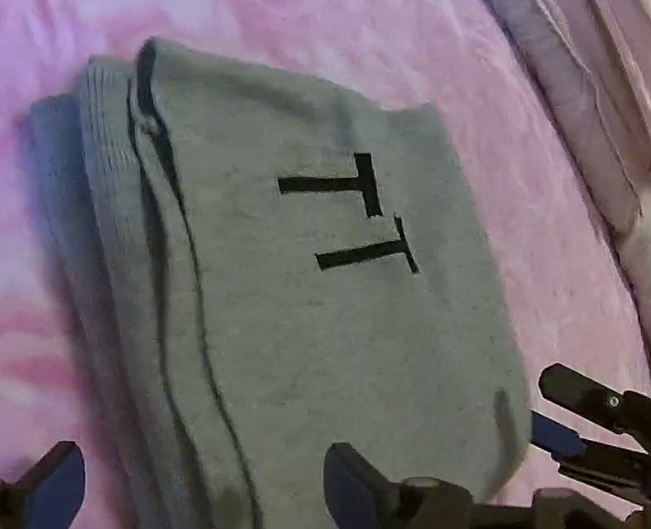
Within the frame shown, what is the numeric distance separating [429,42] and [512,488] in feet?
1.227

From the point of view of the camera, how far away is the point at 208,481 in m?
0.174

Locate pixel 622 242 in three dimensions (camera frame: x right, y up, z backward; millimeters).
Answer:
(479, 41, -900)

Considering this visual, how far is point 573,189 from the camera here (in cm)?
81.1

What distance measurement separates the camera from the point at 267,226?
21.2 centimetres

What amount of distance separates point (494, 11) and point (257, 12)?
1.706 feet

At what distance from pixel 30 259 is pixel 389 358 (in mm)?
147

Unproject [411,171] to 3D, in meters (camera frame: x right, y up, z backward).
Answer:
(0.044, 0.046, -0.302)

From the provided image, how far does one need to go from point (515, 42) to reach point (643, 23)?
182mm

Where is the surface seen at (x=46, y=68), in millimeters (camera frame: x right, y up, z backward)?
(-95, 71, -191)

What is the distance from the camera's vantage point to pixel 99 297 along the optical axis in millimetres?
185

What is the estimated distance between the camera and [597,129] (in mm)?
789

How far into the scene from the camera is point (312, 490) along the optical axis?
0.202 m

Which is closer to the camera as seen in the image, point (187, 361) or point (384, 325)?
point (187, 361)

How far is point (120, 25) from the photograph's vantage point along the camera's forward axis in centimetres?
22.6

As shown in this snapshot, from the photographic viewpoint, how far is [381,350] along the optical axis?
0.248m

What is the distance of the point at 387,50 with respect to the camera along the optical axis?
44.1 cm

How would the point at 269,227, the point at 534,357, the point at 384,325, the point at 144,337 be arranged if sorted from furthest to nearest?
the point at 534,357
the point at 384,325
the point at 269,227
the point at 144,337

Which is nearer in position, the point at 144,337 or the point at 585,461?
the point at 144,337

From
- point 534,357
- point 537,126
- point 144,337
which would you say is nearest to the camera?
point 144,337

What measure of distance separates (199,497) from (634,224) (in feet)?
2.881

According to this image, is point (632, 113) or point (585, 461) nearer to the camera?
point (585, 461)

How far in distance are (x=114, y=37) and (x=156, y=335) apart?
124 millimetres
